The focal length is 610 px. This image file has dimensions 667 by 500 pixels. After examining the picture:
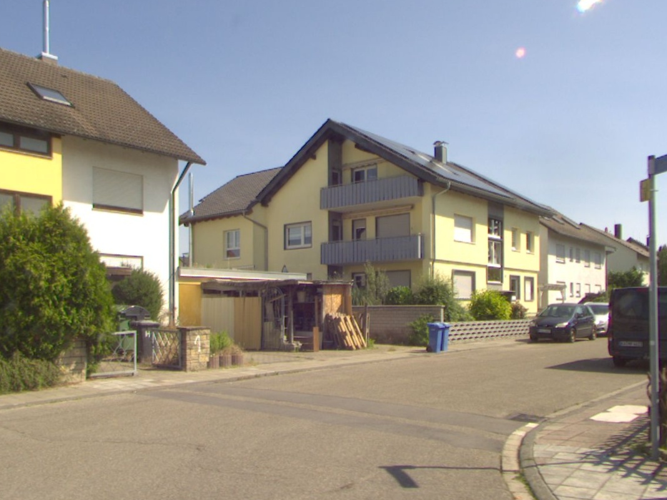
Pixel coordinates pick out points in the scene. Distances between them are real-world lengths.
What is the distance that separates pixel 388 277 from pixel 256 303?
11933 mm

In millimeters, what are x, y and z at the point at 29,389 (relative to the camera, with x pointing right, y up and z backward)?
(-5630, -2480, -10867)

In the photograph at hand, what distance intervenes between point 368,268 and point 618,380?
65.2ft

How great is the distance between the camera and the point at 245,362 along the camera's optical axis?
15.9 meters

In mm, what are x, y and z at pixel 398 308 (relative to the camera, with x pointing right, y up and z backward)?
(2578, -2251, -24745)

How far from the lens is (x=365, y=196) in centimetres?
3088

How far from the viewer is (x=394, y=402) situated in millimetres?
9871

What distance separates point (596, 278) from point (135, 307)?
48.1 m

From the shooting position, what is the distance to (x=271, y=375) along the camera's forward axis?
46.1 ft

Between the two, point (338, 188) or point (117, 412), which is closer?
point (117, 412)

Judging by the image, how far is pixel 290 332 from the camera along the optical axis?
22221 millimetres

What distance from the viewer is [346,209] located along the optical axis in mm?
32326

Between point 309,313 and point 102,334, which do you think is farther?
point 309,313

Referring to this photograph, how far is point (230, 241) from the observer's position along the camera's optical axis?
3681 cm

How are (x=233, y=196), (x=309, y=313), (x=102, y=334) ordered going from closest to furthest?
1. (x=102, y=334)
2. (x=309, y=313)
3. (x=233, y=196)

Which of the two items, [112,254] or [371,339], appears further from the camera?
[371,339]

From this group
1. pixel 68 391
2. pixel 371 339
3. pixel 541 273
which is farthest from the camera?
pixel 541 273

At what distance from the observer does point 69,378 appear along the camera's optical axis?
38.6ft

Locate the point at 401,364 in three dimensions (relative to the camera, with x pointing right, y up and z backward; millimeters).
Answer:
(1847, -2981, -16582)

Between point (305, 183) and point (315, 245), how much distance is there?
343 cm

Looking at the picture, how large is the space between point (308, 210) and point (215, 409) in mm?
25025

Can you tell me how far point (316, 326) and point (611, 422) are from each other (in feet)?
46.1

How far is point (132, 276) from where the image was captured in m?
19.4
